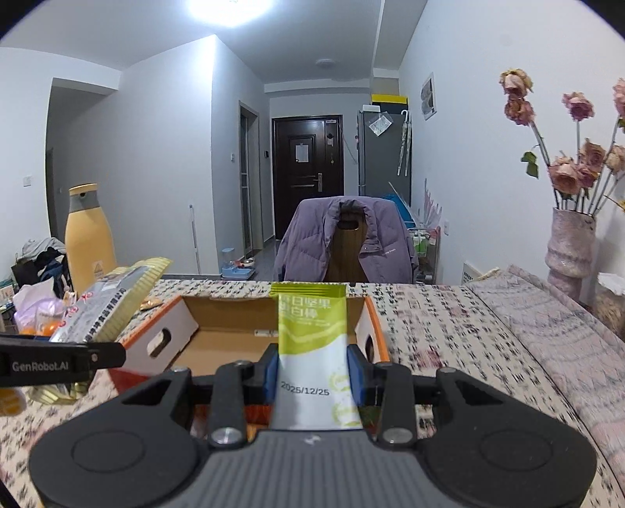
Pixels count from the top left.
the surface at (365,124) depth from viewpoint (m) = 2.72
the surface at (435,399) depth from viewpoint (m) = 0.08
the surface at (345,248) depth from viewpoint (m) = 1.26
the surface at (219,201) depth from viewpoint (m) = 2.87
